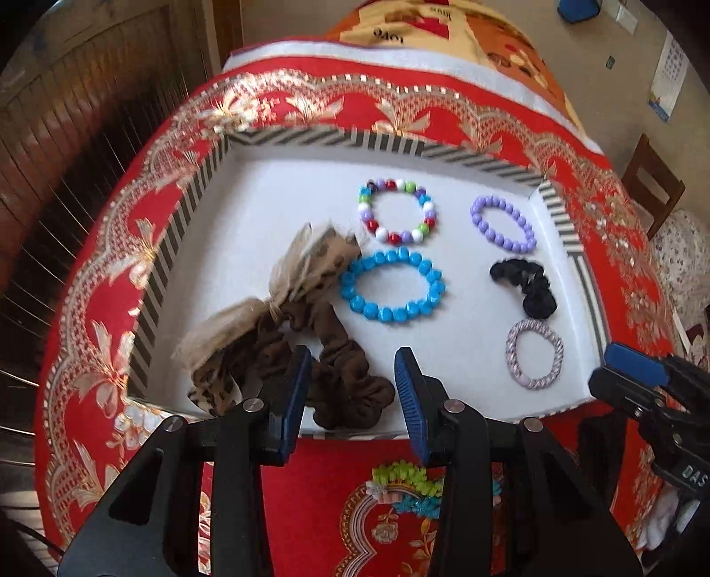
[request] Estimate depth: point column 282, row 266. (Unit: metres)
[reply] 0.150 m or so.
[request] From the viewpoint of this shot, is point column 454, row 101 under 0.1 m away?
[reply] no
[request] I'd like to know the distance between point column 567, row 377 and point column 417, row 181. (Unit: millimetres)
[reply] About 220 mm.
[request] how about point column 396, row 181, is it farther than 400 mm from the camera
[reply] no
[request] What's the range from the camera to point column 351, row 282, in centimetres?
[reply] About 17.6 cm.
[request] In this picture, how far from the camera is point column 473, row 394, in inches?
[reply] Estimated at 6.1 in.
